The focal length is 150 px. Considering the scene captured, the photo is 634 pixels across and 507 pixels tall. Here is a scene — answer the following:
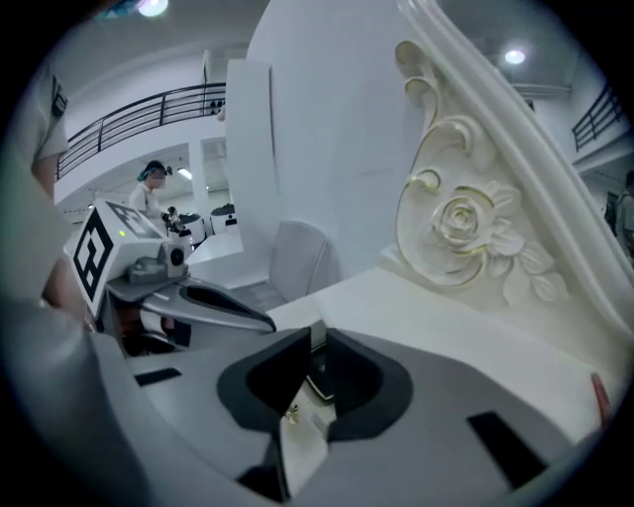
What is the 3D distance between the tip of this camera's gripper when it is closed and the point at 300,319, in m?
0.182

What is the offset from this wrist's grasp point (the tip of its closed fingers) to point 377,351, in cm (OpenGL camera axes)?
(3.7, 0.3, 4.0)

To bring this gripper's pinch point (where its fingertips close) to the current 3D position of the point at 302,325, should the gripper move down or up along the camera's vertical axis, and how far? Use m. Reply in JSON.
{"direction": "down", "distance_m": 0.076}

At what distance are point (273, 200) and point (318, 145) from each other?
0.465 m

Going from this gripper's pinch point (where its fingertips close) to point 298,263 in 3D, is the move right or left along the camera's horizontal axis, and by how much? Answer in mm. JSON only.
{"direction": "left", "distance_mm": 69}

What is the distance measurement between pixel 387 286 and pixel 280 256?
0.567 metres

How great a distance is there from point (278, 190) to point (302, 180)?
301 millimetres

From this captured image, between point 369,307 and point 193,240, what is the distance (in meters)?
2.007

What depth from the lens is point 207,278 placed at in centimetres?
70.5

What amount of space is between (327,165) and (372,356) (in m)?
0.408

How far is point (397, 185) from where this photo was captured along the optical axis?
0.697ft

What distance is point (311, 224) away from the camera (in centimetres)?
50.8

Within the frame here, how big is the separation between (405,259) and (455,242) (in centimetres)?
7.5

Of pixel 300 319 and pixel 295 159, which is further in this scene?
pixel 295 159

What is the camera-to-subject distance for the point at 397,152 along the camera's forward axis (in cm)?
19.4

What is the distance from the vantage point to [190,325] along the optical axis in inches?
2.96

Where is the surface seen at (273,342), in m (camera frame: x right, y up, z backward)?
(-0.028, -0.053, -0.080)

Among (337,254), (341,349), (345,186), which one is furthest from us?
(337,254)

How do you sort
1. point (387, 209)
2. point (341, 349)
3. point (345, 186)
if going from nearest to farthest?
point (341, 349)
point (387, 209)
point (345, 186)

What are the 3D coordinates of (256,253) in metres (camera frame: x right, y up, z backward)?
(-0.353, 0.009, -0.788)

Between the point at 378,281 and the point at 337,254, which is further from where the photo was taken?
the point at 337,254

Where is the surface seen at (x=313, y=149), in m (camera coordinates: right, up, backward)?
(-0.019, 0.313, -0.387)

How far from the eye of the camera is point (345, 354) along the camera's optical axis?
75 mm

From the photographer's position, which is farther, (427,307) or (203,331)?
(427,307)

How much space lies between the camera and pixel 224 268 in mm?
735

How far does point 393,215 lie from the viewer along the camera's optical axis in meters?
0.232

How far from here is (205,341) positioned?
0.081m
